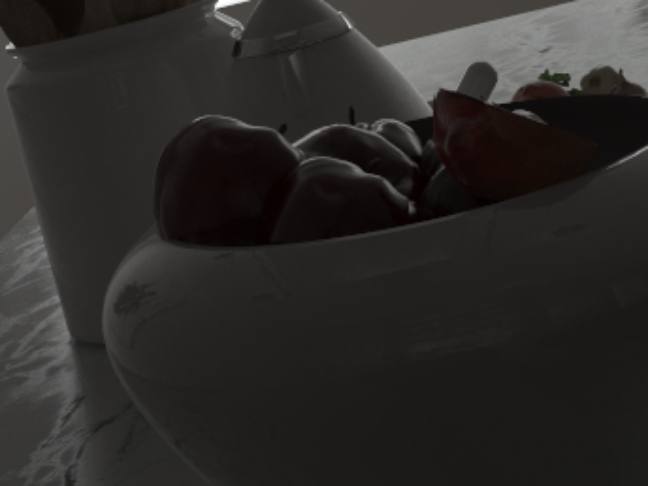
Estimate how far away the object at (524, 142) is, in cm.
60.2
